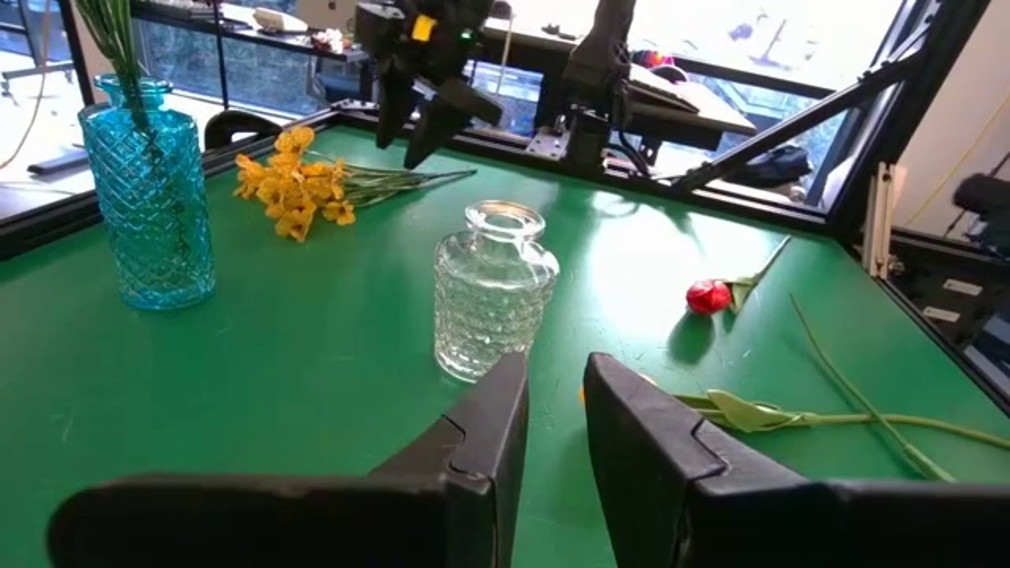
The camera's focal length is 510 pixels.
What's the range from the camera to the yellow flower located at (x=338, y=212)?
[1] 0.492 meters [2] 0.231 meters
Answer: [1] 0.492 meters
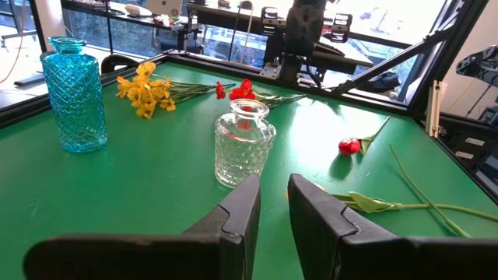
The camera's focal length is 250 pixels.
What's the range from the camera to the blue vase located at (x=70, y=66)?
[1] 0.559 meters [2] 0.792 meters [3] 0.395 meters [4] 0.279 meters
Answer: [4] 0.279 meters
